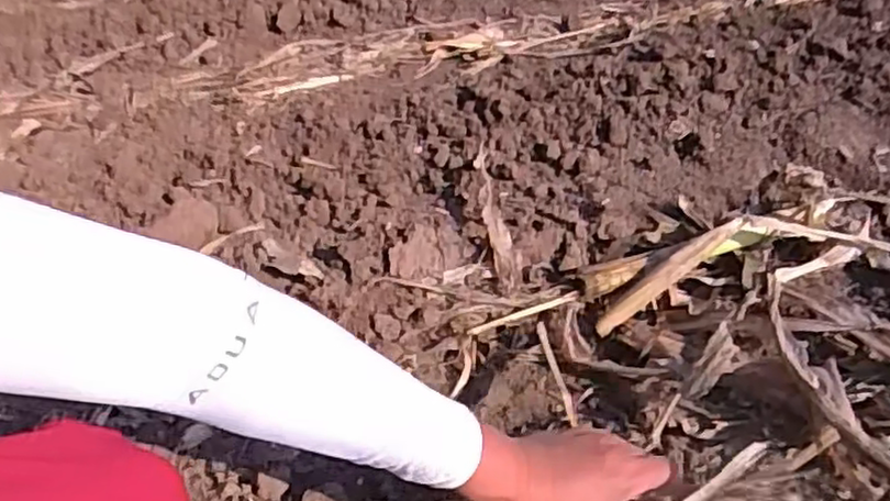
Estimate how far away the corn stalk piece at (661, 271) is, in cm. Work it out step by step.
Endpoints: (595, 330), (739, 218)
Real span ≈ 19.8 cm
Span in pixels = √((739 - 595)² + (330 - 218)²) = 182 px
Focal length ≈ 750 px
Distance from the camera = focal length × real span / span in pixels = 750 × 19.8 / 182 = 81.6 cm
